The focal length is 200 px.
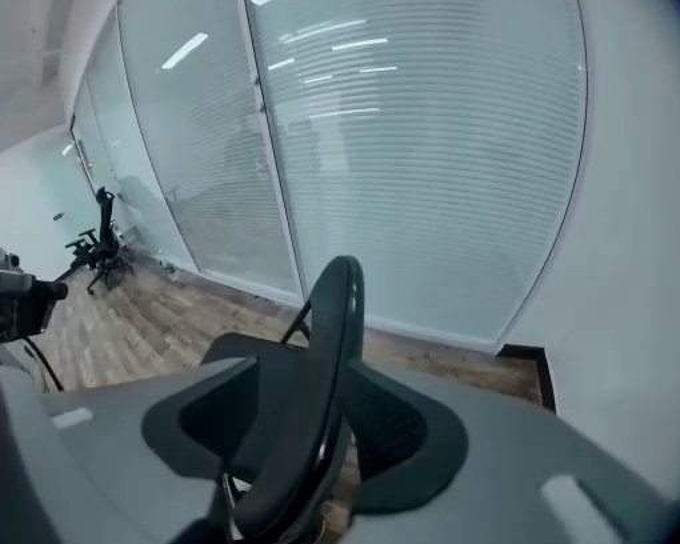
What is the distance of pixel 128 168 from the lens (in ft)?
3.639

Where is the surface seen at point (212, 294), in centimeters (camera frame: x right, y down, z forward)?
(-103.5, 19.2, 144.1)

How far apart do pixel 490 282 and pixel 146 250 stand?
3.469 m

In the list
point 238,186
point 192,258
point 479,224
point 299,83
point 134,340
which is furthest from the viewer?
point 192,258

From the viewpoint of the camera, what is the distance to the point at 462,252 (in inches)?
30.41

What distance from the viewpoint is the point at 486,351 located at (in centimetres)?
101.2

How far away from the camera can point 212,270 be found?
1.521m

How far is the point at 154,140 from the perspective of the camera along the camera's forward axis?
85.5 centimetres

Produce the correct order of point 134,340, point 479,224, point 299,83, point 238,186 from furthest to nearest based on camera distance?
point 134,340 > point 238,186 > point 479,224 > point 299,83

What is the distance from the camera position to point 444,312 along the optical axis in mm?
980

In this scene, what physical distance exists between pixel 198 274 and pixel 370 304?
62.69 inches

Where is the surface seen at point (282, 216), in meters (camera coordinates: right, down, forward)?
(-0.273, -0.265, 0.907)

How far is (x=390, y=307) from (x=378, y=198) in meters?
0.590

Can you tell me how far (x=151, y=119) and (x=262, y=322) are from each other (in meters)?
1.589

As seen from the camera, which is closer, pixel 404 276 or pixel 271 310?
pixel 404 276

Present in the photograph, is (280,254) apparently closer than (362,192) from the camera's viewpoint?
No

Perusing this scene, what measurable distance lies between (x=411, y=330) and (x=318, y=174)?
0.940 metres

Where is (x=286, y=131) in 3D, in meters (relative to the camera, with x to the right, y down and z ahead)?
(-0.199, -0.562, 0.675)

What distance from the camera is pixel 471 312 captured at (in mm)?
927

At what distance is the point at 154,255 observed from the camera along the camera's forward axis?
1.864m

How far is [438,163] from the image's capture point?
0.608 m

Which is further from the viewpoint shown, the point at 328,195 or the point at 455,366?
the point at 455,366

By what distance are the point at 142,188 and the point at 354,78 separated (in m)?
1.972
